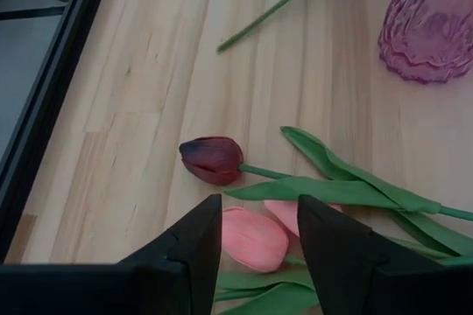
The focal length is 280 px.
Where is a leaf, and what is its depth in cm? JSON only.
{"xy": [335, 167], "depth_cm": 18.7}
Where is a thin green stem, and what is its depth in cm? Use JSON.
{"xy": [245, 167], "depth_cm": 19.9}
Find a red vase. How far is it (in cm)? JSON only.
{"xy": [440, 33], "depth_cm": 17.4}
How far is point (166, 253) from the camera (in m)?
0.062
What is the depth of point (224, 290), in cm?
18.0
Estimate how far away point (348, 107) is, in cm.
20.6
